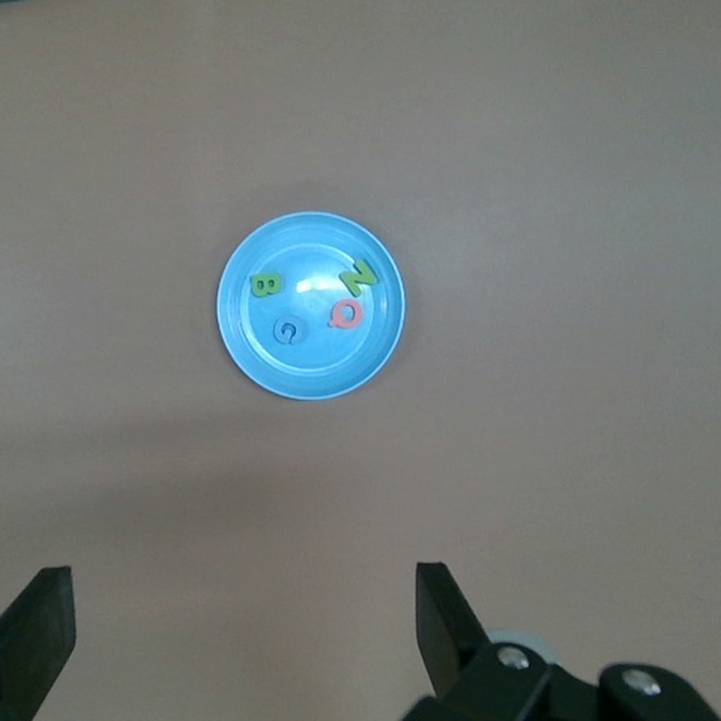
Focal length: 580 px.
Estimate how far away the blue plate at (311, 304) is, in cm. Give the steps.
Actual size ~ 19.8 cm
Edges: (311, 212), (311, 398)
Size in pixels = 398 - 212 = 186 px
Depth = focal length * actual size / size in pixels = 580 * 19.8 / 186 = 61.7 cm
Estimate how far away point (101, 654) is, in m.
0.675
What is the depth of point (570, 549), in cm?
63.9
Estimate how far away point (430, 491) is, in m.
0.643
